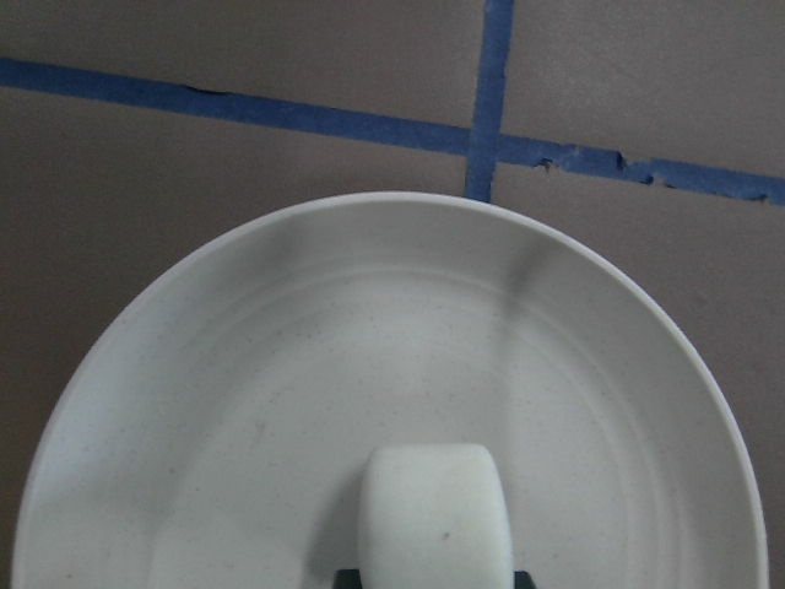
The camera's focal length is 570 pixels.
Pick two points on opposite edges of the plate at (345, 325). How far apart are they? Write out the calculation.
Actual span ≈ 17.9 cm
Edge pixels: (66, 390), (718, 390)
Span in pixels = 718 - 66 = 652 px
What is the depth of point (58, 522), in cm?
15.4
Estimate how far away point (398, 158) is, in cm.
19.2
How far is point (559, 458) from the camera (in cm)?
17.8
